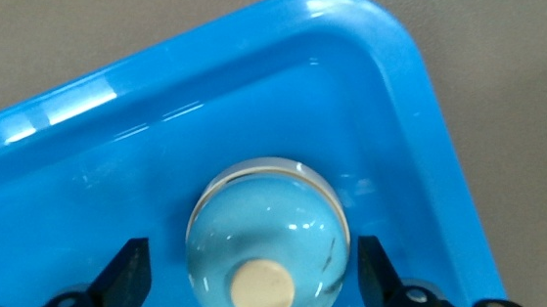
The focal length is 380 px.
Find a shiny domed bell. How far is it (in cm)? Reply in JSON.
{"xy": [271, 214], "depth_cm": 12.5}
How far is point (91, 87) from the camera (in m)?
0.125
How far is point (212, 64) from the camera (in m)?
0.125
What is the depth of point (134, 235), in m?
0.161
